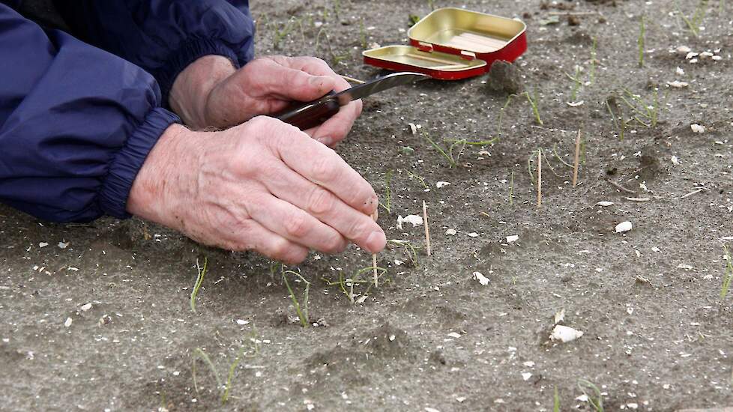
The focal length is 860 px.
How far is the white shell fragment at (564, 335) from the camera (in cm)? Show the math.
Edge pixels: (552, 330), (582, 335)
Real size ≈ 6.0 cm
Size in the image = √((582 - 552)² + (335 - 330)²) = 30 px
Distance = focal length · real size / size in the image = 860 · 6.0 / 30 = 172.0 cm
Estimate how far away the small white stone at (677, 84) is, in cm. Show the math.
Edge pixels: (666, 83), (688, 85)
Real size ≈ 7.0 cm
Size in the image = √((688 - 666)² + (85 - 83)²) = 22 px
Distance = focal length · real size / size in the image = 860 · 7.0 / 22 = 273.6 cm
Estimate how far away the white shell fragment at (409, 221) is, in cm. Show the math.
Edge pixels: (396, 223), (423, 220)
Real size ≈ 6.7 cm
Size in the image = √((423 - 396)² + (223 - 220)²) = 27 px
Distance = focal length · real size / size in the image = 860 · 6.7 / 27 = 213.4 cm
